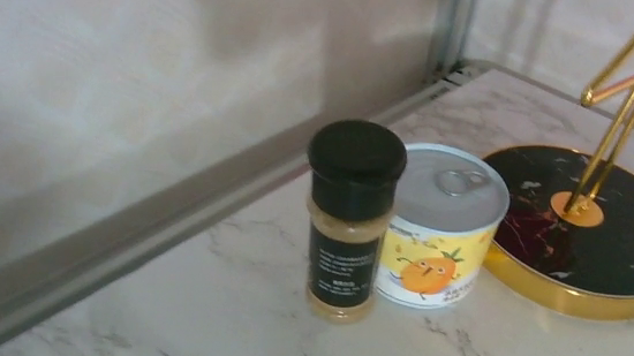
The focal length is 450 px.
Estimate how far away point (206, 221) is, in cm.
29.4
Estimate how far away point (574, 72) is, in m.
0.469
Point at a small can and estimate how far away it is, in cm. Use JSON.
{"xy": [444, 227], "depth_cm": 21.9}
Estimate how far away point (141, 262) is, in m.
0.268
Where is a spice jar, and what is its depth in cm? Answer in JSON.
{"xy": [352, 217], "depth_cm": 19.0}
